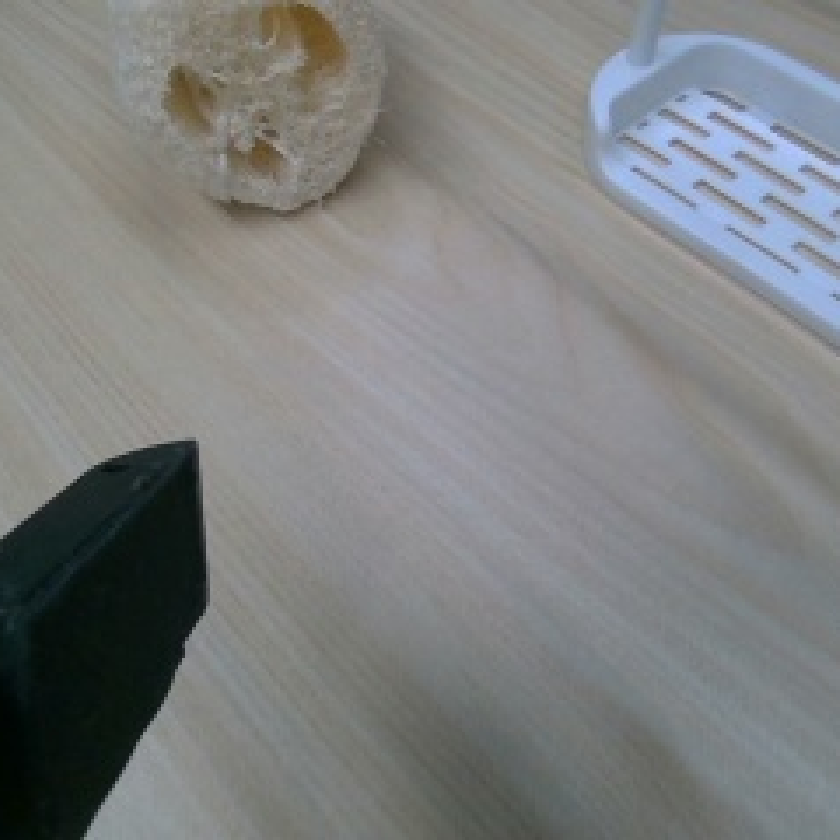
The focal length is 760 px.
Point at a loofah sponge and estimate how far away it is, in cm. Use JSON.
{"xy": [246, 75], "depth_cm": 17.6}
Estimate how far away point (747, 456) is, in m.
0.164
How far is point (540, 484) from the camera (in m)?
0.161
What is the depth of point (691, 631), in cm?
14.4
